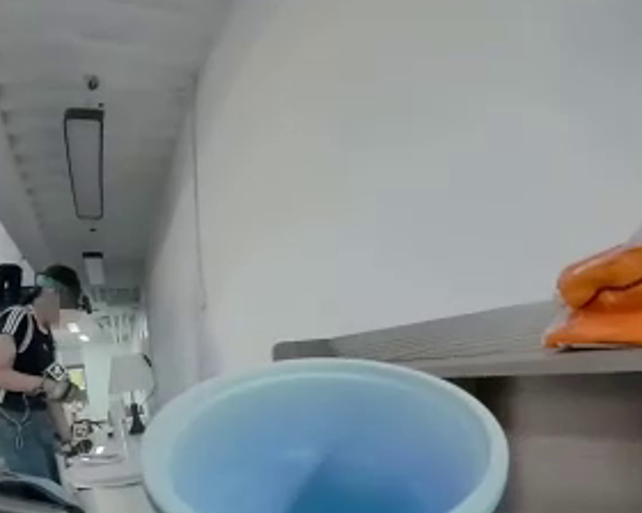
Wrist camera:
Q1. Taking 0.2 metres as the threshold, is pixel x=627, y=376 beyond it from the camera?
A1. Yes

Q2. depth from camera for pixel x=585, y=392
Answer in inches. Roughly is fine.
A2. 11

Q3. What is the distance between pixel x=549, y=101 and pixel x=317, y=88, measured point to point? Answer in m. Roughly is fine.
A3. 0.56

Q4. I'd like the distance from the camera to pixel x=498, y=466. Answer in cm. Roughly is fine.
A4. 5

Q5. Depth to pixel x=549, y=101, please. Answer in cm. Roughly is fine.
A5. 35

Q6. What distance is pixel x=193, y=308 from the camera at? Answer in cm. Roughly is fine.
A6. 179

